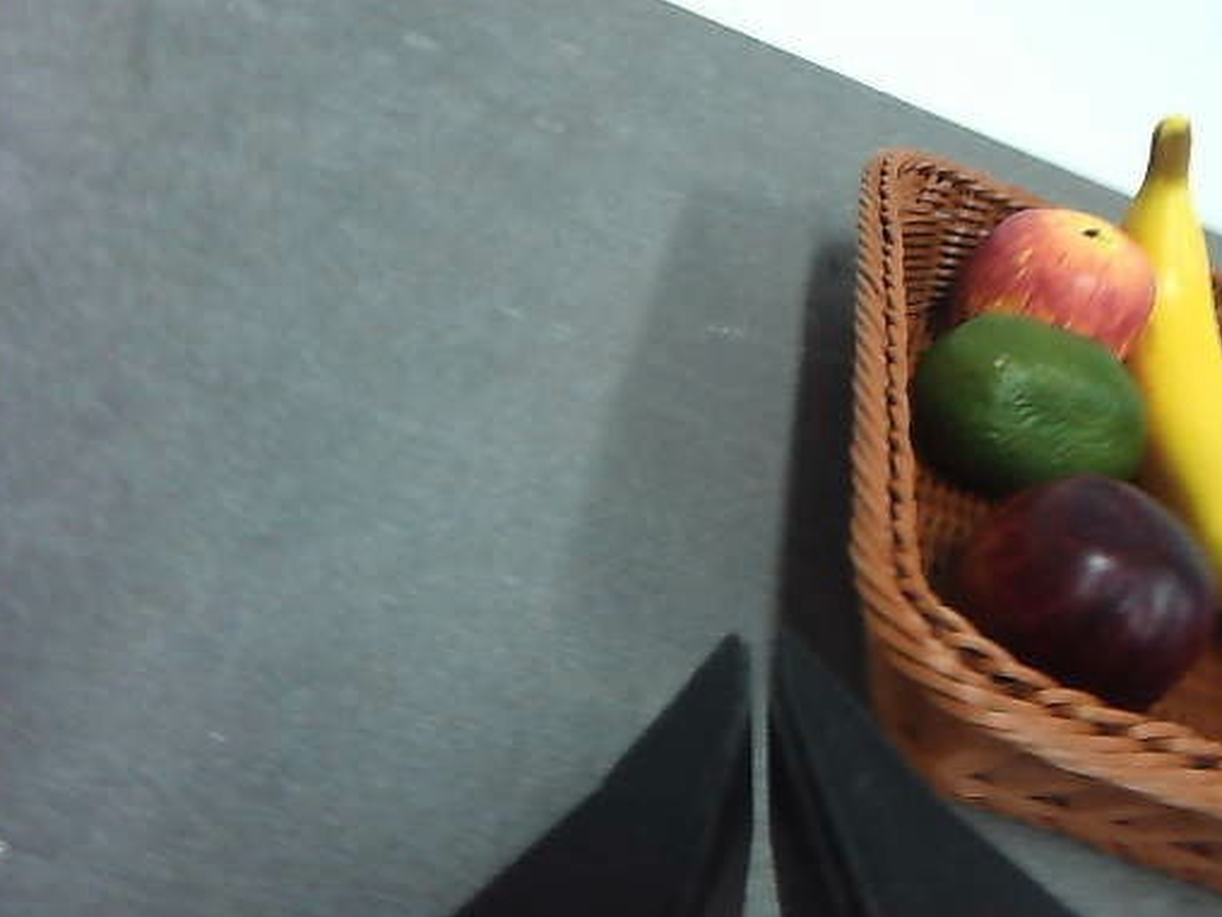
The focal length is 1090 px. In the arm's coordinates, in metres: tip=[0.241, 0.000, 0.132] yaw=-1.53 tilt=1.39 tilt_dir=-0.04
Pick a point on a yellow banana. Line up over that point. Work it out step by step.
Yellow banana: at (1208, 415)
Where the gripper would land: below the picture
Offset right in the picture: about 0.185 m
Offset up in the picture: about 0.230 m
Picture right, in the arm's axes = (cos(yaw), sin(yaw)) = (cos(-1.53), sin(-1.53)) = (0.041, -0.999)
Picture up, in the arm's axes = (-sin(yaw), cos(yaw)) = (0.999, 0.041)
Move = offset right * picture right + offset up * picture up = 0.185 * (0.041, -0.999) + 0.230 * (0.999, 0.041) = (0.237, -0.175) m
Target = tip + move = (0.241, 0.000) + (0.237, -0.175) = (0.478, -0.175) m
Length of the move = sqrt(0.237^2 + (-0.175)^2) = 0.295 m
Lined up already (within 0.02 m)? 0.295 >= 0.02, so no
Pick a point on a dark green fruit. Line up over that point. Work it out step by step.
Dark green fruit: at (1028, 398)
Where the gripper would land: below the picture
Offset right in the picture: about 0.105 m
Offset up in the picture: about 0.193 m
Picture right, in the arm's axes = (cos(yaw), sin(yaw)) = (cos(-1.53), sin(-1.53)) = (0.041, -0.999)
Picture up, in the arm's axes = (-sin(yaw), cos(yaw)) = (0.999, 0.041)
Move = offset right * picture right + offset up * picture up = 0.105 * (0.041, -0.999) + 0.193 * (0.999, 0.041) = (0.197, -0.097) m
Target = tip + move = (0.241, 0.000) + (0.197, -0.097) = (0.438, -0.097) m
Length of the move = sqrt(0.197^2 + (-0.097)^2) = 0.220 m
Lined up already (within 0.02 m)? 0.220 >= 0.02, so no
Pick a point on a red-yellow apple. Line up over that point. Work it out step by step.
Red-yellow apple: at (1057, 273)
Where the gripper would land: below the picture
Offset right in the picture: about 0.122 m
Offset up in the picture: about 0.258 m
Picture right, in the arm's axes = (cos(yaw), sin(yaw)) = (cos(-1.53), sin(-1.53)) = (0.041, -0.999)
Picture up, in the arm's axes = (-sin(yaw), cos(yaw)) = (0.999, 0.041)
Move = offset right * picture right + offset up * picture up = 0.122 * (0.041, -0.999) + 0.258 * (0.999, 0.041) = (0.263, -0.111) m
Target = tip + move = (0.241, 0.000) + (0.263, -0.111) = (0.504, -0.111) m
Length of the move = sqrt(0.263^2 + (-0.111)^2) = 0.285 m
Lined up already (within 0.02 m)? 0.285 >= 0.02, so no
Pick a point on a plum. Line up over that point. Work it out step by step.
Plum: at (1086, 586)
Where the gripper would land: below the picture
Offset right in the picture: about 0.104 m
Offset up in the picture: about 0.112 m
Picture right, in the arm's axes = (cos(yaw), sin(yaw)) = (cos(-1.53), sin(-1.53)) = (0.041, -0.999)
Picture up, in the arm's axes = (-sin(yaw), cos(yaw)) = (0.999, 0.041)
Move = offset right * picture right + offset up * picture up = 0.104 * (0.041, -0.999) + 0.112 * (0.999, 0.041) = (0.116, -0.099) m
Target = tip + move = (0.241, 0.000) + (0.116, -0.099) = (0.357, -0.099) m
Length of the move = sqrt(0.116^2 + (-0.099)^2) = 0.153 m
Lined up already (within 0.02 m)? 0.153 >= 0.02, so no
